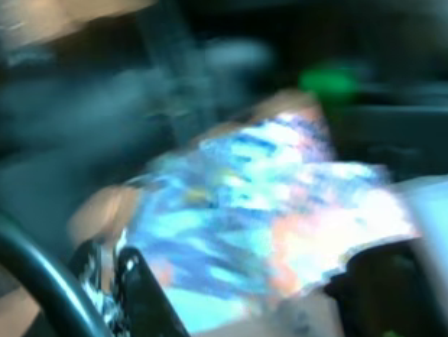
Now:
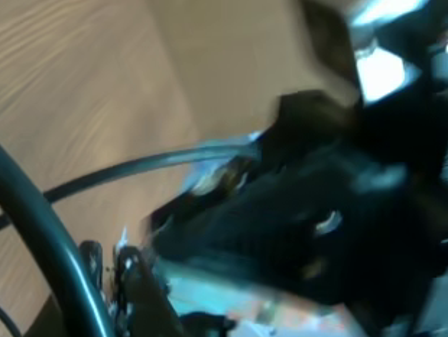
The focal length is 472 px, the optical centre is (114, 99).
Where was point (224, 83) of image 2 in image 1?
hidden
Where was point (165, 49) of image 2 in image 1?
hidden
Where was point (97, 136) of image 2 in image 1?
hidden
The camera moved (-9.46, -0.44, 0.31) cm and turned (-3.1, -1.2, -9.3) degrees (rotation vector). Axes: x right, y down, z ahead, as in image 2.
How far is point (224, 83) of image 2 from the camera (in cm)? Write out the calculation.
Match in image 1: hidden, so can't triangulate
Depth by eye ≈ 95.8 cm
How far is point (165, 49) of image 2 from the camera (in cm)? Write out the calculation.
Match in image 1: hidden, so can't triangulate
Depth by eye ≈ 95.8 cm
